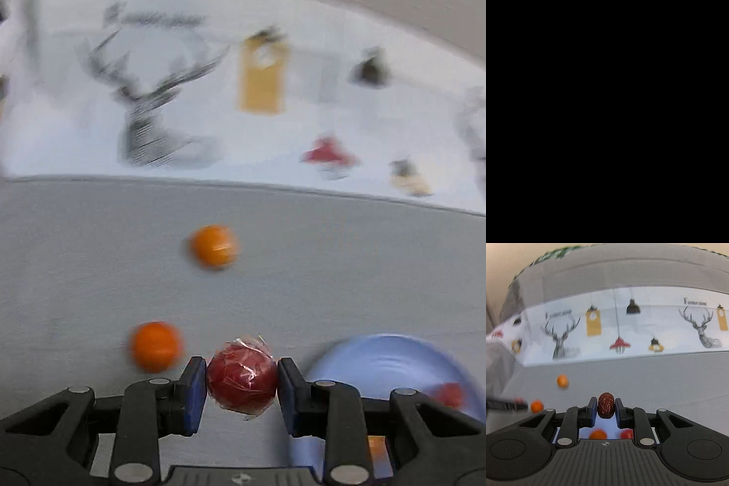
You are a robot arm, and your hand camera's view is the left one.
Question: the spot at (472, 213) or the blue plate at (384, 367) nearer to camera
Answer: blue plate at (384, 367)

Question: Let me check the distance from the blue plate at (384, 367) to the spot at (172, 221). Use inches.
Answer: 9.5

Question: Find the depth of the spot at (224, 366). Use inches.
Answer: 5.5

